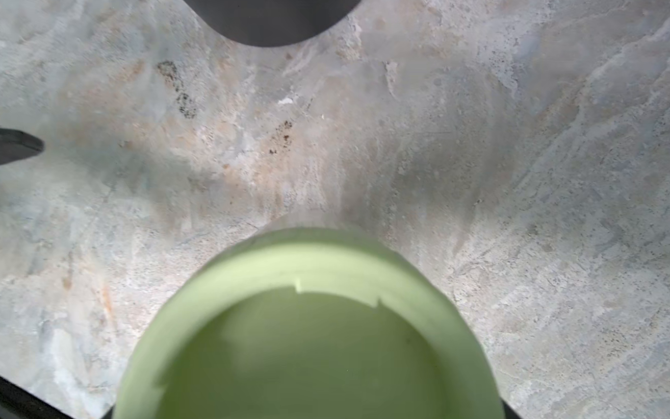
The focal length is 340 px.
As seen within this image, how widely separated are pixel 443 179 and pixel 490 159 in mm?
33

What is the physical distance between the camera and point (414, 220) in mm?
248

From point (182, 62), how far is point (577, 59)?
289 millimetres

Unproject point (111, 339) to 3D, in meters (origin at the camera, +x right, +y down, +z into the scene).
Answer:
(-0.184, 0.099, 0.270)

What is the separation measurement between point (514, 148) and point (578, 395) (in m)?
0.151

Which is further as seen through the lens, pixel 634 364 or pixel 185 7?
pixel 185 7

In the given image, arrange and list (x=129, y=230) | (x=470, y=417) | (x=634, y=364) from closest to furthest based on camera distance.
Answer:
(x=470, y=417), (x=634, y=364), (x=129, y=230)

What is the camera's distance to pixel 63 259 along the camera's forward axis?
277 millimetres

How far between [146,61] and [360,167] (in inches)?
7.86

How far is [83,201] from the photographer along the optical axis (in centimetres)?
27.6

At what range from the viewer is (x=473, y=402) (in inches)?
2.90

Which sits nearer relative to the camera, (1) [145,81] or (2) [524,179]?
(2) [524,179]

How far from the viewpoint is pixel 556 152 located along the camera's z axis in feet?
0.786

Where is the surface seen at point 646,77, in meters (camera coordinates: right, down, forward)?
(0.199, -0.080, 0.236)

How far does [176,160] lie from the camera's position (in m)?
0.268

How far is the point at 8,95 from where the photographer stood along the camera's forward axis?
289 mm

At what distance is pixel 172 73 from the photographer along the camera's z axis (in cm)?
27.1

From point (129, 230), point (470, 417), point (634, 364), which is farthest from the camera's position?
point (129, 230)

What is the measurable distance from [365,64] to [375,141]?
54 millimetres

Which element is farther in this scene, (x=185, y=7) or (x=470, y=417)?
(x=185, y=7)

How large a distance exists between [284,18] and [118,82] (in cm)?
16.0

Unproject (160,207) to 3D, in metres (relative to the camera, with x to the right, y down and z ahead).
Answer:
(-0.143, -0.002, 0.268)

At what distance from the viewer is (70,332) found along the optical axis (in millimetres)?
275
